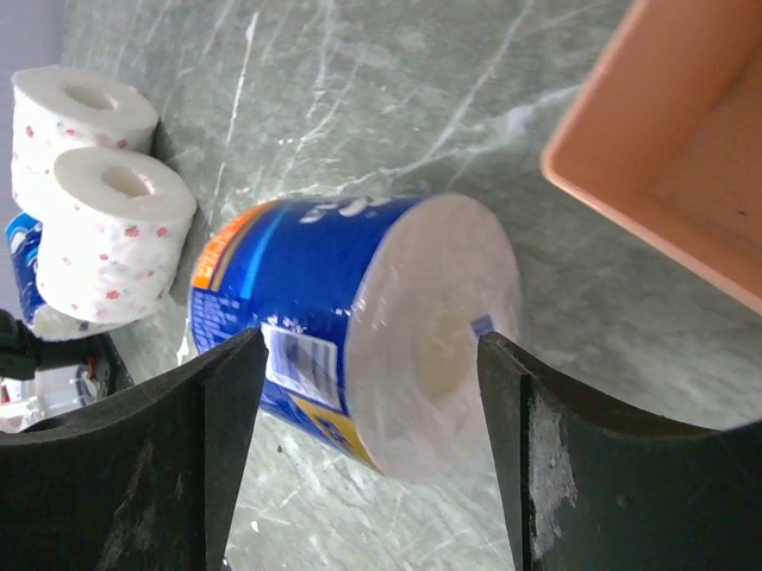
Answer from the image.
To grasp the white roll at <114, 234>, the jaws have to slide left.
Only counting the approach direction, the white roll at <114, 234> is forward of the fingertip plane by 17.0 centimetres.
